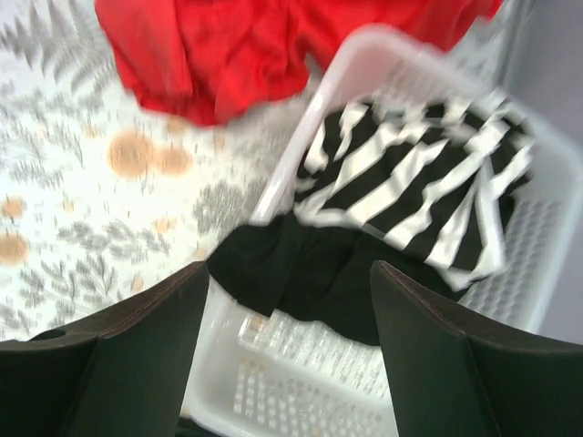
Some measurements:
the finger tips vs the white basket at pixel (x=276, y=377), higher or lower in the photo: higher
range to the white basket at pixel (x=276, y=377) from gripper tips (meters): 0.245
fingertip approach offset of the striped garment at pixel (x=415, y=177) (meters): 0.135
